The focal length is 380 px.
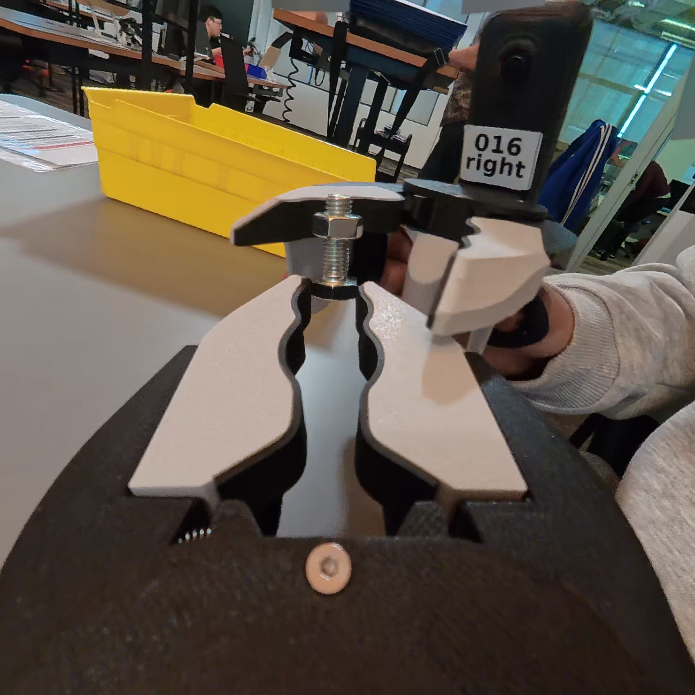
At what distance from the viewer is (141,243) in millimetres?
337

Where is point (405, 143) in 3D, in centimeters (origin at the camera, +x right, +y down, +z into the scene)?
(38.6, -142.1, 247.8)

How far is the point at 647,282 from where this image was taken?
28.7cm

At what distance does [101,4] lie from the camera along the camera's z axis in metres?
1.842

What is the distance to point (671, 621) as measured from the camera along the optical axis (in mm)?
54

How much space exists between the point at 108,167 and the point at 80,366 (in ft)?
0.873

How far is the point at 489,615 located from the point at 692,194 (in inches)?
38.08

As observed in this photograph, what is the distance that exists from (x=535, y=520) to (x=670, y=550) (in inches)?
7.14

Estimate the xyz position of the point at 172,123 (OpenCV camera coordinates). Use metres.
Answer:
(-0.164, -0.210, 0.324)

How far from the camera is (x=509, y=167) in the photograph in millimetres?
192

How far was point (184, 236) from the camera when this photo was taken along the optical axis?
0.373 m

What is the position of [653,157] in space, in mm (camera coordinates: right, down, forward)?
(2682, -1717, 3285)

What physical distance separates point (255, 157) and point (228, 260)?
10.1 centimetres

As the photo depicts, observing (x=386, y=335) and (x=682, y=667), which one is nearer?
(x=682, y=667)

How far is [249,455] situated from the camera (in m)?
0.070

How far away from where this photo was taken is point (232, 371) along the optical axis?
0.087m

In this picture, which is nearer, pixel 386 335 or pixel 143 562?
pixel 143 562

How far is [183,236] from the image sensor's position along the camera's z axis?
0.375 meters

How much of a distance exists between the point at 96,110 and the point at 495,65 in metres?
0.359
